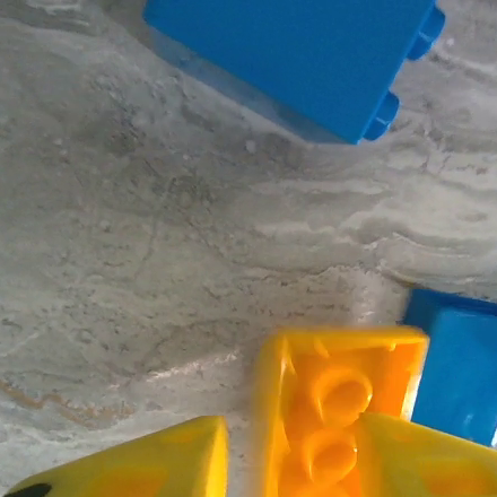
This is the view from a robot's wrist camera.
**Is the Euclidean distance from the gripper fingertips to the blue brick at column 327, row 59 at most 4 cm? Yes or no?**
No

**Is the gripper pointing at the yellow lego at column 321, row 377 with an error of at most 2 cm? Yes or no?**
Yes

